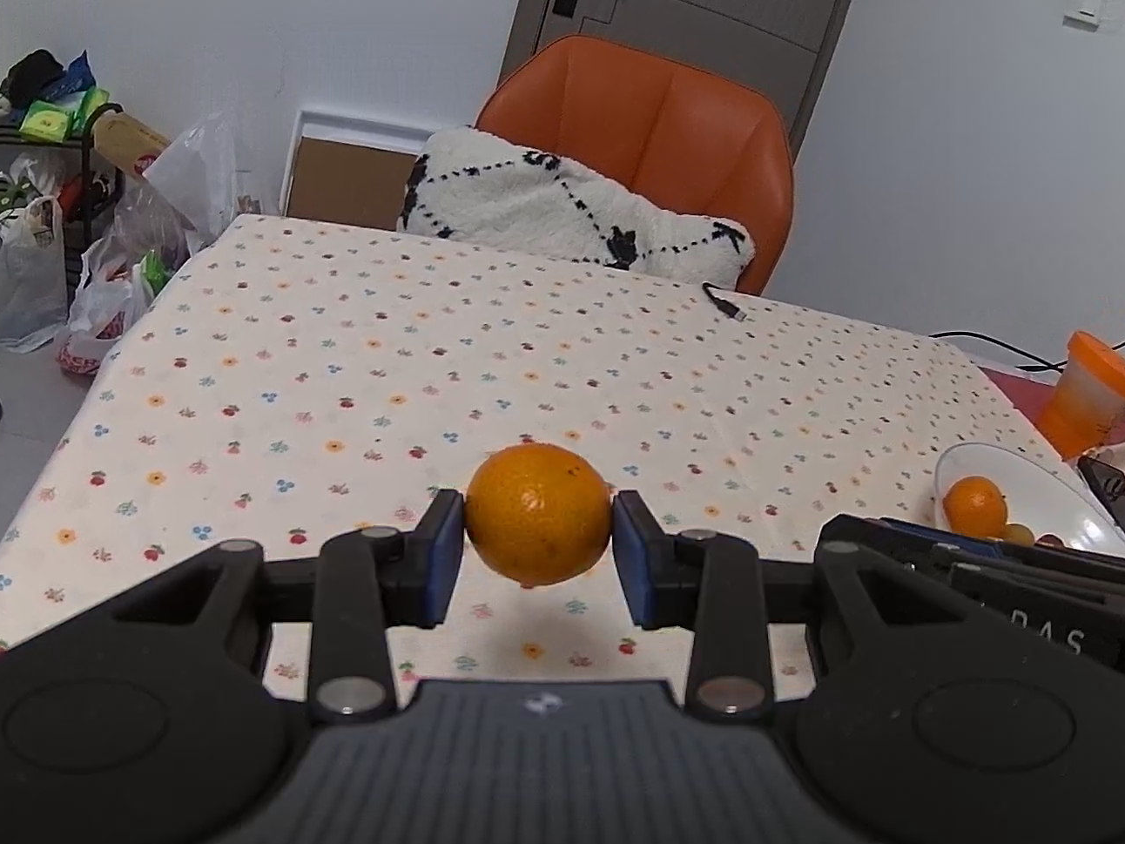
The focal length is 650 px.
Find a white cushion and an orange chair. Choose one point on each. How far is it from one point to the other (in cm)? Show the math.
White cushion: at (566, 211), depth ≈ 83.6 cm
Orange chair: at (662, 154), depth ≈ 94.1 cm
Gap in the image plane ≈ 18.9 cm
Depth gap = 94.1 − 83.6 = 10.5 cm
Straight-line distance = √(gap in the image plane² + depth gap²) = √(18.9² + 10.5²) = 21.6 cm
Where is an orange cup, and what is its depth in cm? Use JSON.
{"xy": [1093, 394], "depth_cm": 44.2}
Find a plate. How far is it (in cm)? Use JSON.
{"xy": [1071, 511], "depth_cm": 32.5}
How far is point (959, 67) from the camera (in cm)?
112.3
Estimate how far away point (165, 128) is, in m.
1.457
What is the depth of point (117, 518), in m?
0.202
